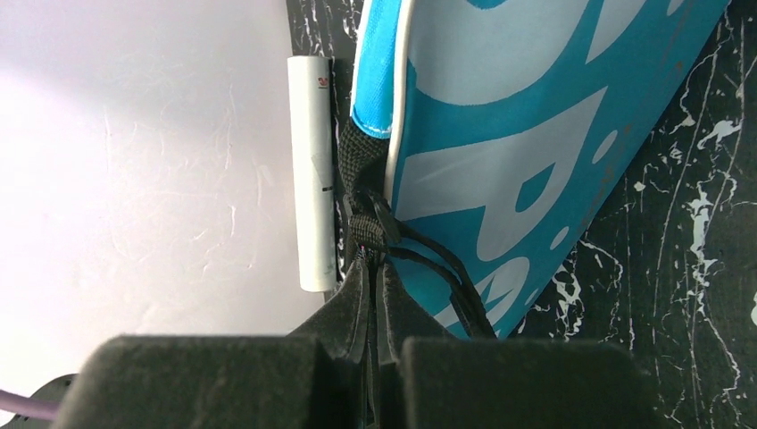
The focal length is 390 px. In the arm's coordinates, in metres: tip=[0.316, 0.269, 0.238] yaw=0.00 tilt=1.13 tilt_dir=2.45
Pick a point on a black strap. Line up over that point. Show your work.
Black strap: at (377, 231)
Spot straight below the gripper: (424, 259)
Error right in the image: about 0.014 m, ignoring height (the point only appears left of the landing spot because of the viewpoint)
Error up in the image: about 0.020 m
Image right, in the arm's axes = (cos(yaw), sin(yaw)) = (cos(0.00), sin(0.00)) = (1.000, 0.000)
Image up, in the arm's axes = (-sin(yaw), cos(yaw)) = (0.000, 1.000)
Move = error right * image right + error up * image up = 0.014 * (1.000, 0.000) + 0.020 * (0.000, 1.000) = (0.014, 0.020) m
Target = tip + move = (0.316, 0.269) + (0.014, 0.020) = (0.330, 0.289) m
Distance to move = sqrt(0.014^2 + 0.020^2) = 0.024 m
Lined up before the move (within 0.02 m)? 0.024 >= 0.02, so no
